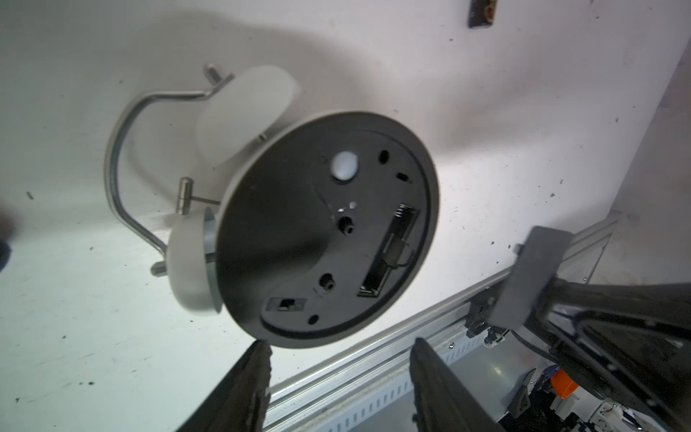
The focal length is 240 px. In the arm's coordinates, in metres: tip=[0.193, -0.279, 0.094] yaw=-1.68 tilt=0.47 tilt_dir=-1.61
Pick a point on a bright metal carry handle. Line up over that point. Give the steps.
Bright metal carry handle: at (112, 157)
Spot straight below the gripper: (311, 292)
Error right in the image ≈ -0.072 m
Error up in the image ≈ 0.062 m
Image right, in the arm's axes = (cos(yaw), sin(yaw)) = (cos(-1.68), sin(-1.68)) = (-0.109, -0.994)
Image up, in the arm's axes = (-sin(yaw), cos(yaw)) = (0.994, -0.109)
Move = error right × image right + error up × image up = -0.072 × (-0.109, -0.994) + 0.062 × (0.994, -0.109) = (0.069, 0.065) m
Target = tip + move = (0.193, -0.279) + (0.069, 0.065) = (0.262, -0.214) m
Distance to move = √(0.069² + 0.065²) = 0.095 m
Lined up to begin with (within 0.02 m)? 0.095 ≥ 0.02, so no
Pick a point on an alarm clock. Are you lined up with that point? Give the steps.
Alarm clock: at (325, 231)
Spot straight below the gripper: (311, 292)
Error right in the image ≈ 0.009 m
Error up in the image ≈ 0.032 m
Image right, in the arm's axes = (cos(yaw), sin(yaw)) = (cos(-1.68), sin(-1.68)) = (-0.109, -0.994)
Image up, in the arm's axes = (-sin(yaw), cos(yaw)) = (0.994, -0.109)
Move = error right × image right + error up × image up = 0.009 × (-0.109, -0.994) + 0.032 × (0.994, -0.109) = (0.031, -0.012) m
Target = tip + move = (0.193, -0.279) + (0.031, -0.012) = (0.224, -0.291) m
Distance to move = √(0.031² + (-0.012)²) = 0.033 m
Lined up (within 0.02 m)? 0.033 ≥ 0.02, so no
